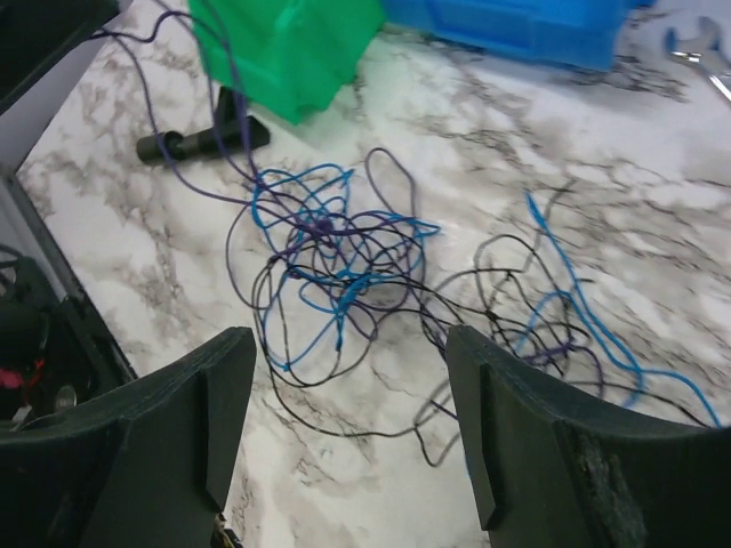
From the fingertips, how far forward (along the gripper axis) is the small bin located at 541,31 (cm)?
16.7 centimeters
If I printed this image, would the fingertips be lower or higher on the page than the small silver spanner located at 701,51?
lower
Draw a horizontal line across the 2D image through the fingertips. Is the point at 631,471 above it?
no
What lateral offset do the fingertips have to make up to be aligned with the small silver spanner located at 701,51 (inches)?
7.4 inches right
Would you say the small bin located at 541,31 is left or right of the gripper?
right
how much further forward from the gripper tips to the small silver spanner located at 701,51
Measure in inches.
6.5 inches
